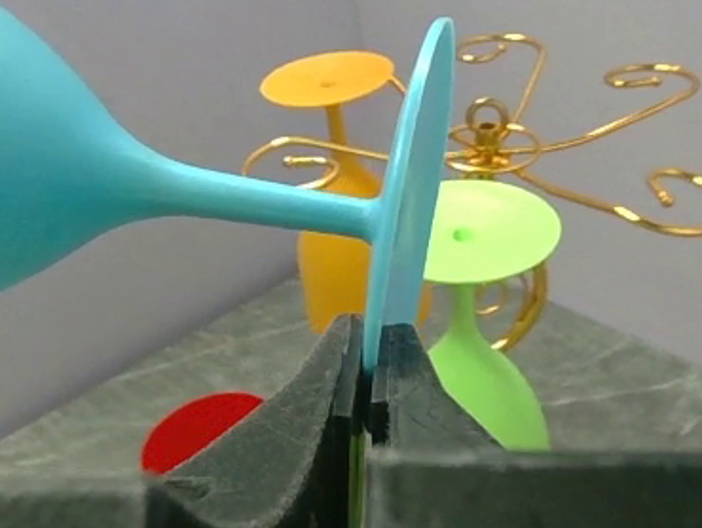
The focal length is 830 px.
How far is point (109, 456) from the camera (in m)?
0.699
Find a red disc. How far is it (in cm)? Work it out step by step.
Location: (190, 428)
Endpoints: (141, 464), (240, 391)
Size in the image = sqrt((240 - 141)^2 + (464 - 391)^2) = 123 px
Physical size ≈ 7.1 cm
Distance = focal length * physical size / size in the image = 830 * 7.1 / 123 = 47.9 cm
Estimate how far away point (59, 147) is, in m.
0.145
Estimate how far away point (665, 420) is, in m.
0.698
